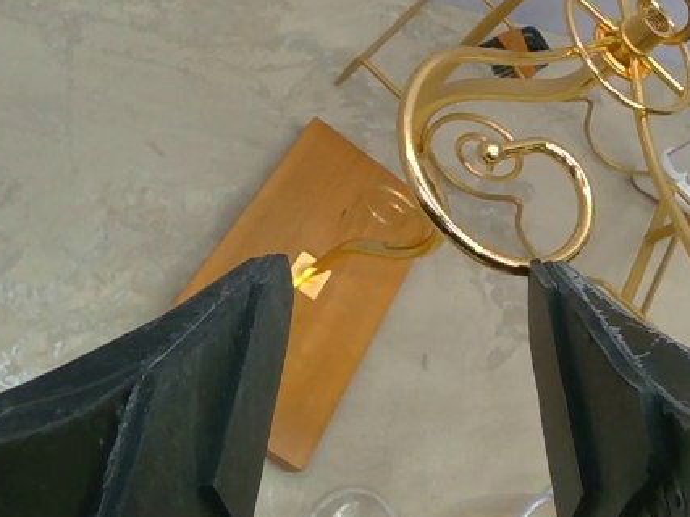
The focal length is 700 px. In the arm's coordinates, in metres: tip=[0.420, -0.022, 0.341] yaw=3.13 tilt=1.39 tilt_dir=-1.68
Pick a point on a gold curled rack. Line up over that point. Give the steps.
Gold curled rack: at (653, 23)
Going straight down, the gripper lands at: (157, 450)
Error right in the picture ≈ 0.084 m
Error up in the picture ≈ 0.101 m
Picture right, in the arm's axes = (cos(yaw), sin(yaw)) = (cos(3.13), sin(3.13)) = (-1.000, 0.012)
Picture up, in the arm's axes = (-sin(yaw), cos(yaw)) = (-0.012, -1.000)
Move = error right · picture right + error up · picture up = 0.084 · (-1.000, 0.012) + 0.101 · (-0.012, -1.000) = (-0.085, -0.100) m
Target = tip + move = (0.420, -0.022) + (-0.085, -0.100) = (0.335, -0.122) m
Length of the move = √((-0.085)² + (-0.100)²) = 0.131 m
Already lined up (within 0.02 m)? 0.131 ≥ 0.02, so no
